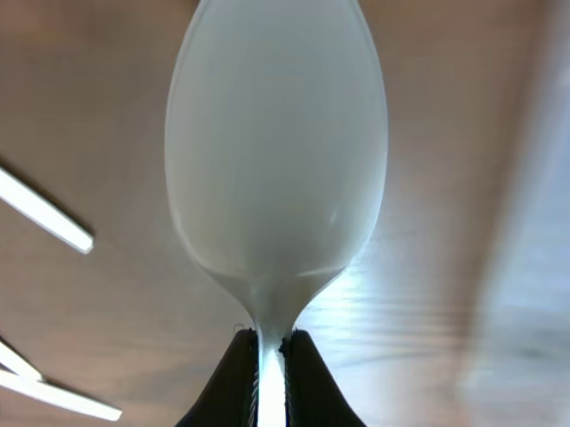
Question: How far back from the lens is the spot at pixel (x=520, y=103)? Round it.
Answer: 16 centimeters

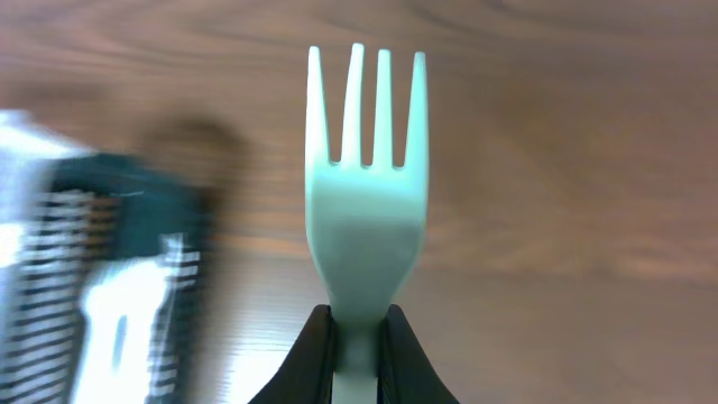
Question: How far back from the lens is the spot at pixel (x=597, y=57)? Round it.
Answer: 36 centimeters

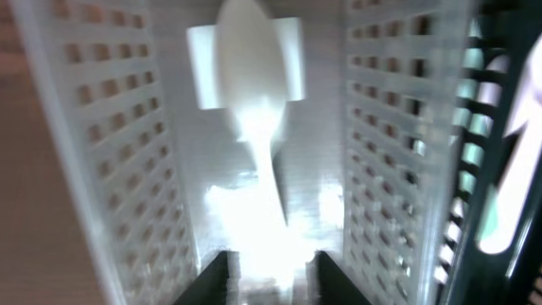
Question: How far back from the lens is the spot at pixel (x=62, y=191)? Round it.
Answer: 20 centimeters

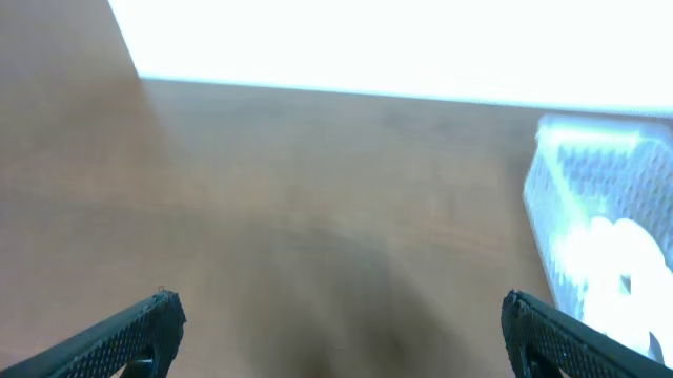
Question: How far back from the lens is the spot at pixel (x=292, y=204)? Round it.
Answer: 41 centimeters

